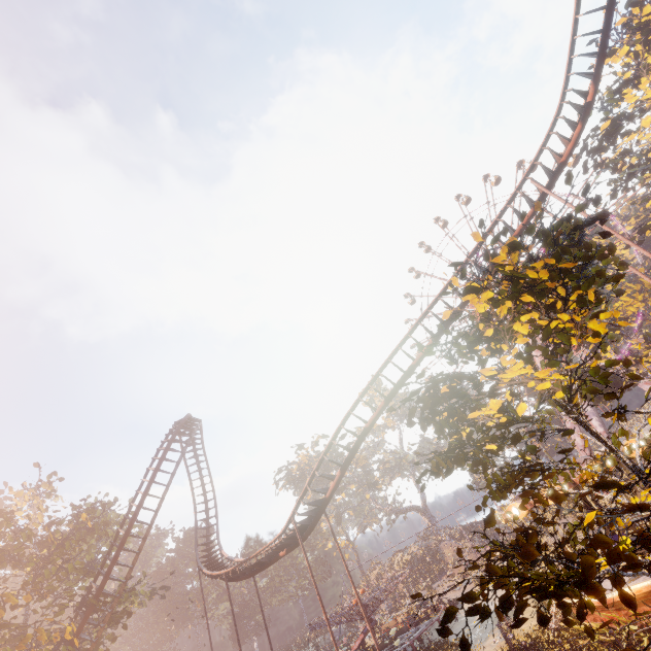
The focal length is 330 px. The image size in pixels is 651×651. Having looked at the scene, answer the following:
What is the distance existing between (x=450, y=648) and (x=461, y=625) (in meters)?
5.13

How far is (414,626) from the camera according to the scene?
90.5 feet

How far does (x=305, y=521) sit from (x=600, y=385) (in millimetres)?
28768

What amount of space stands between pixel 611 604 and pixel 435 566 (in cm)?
4521

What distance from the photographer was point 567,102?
17.3 meters

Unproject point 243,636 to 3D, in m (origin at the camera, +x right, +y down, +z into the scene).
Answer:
(-13.68, 51.95, 54.91)

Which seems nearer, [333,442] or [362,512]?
[333,442]

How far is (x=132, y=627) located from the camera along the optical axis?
73.6 m

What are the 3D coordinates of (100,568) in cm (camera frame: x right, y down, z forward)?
(-1618, 1745, 2360)

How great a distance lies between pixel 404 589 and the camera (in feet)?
156

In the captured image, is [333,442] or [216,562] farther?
[216,562]

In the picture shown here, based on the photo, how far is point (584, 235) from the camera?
17.3 feet

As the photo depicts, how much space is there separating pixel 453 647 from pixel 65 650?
24448 millimetres

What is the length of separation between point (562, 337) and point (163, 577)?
3537 inches

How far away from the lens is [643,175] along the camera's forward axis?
106 feet

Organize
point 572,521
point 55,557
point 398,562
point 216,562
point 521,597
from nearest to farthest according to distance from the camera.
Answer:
1. point 521,597
2. point 55,557
3. point 216,562
4. point 572,521
5. point 398,562

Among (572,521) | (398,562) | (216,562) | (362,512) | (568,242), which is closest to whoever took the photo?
(568,242)

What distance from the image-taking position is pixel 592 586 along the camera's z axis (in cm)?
313

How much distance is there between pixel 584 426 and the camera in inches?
194

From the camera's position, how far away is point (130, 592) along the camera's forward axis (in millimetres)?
25557

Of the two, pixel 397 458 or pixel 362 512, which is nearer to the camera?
pixel 397 458

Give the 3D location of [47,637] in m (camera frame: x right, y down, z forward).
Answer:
(-17.18, 19.30, 20.29)

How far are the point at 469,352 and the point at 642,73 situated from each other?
131 feet
